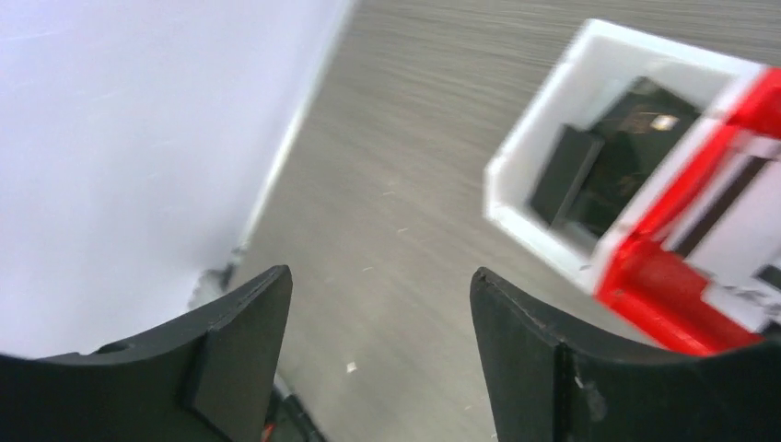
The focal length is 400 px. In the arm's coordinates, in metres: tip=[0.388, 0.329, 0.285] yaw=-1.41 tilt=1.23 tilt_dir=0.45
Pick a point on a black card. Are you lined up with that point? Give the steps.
Black card: at (573, 157)
Where the gripper would land, going straight down: (569, 306)
Offset right in the image ~ 0.027 m
Offset up in the image ~ 0.123 m
Image right, in the arm's axes = (cos(yaw), sin(yaw)) = (cos(-1.41), sin(-1.41)) = (0.160, -0.987)
Image up, in the arm's axes = (-sin(yaw), cos(yaw)) = (0.987, 0.160)
Move = offset right * image right + offset up * image up = 0.027 * (0.160, -0.987) + 0.123 * (0.987, 0.160) = (0.126, -0.007) m
New position = tip + move = (0.388, 0.329) + (0.126, -0.007) = (0.514, 0.322) m
Distance to move = sqrt(0.126**2 + (-0.007)**2) = 0.126 m
Lined up (within 0.02 m)? 0.126 >= 0.02, so no
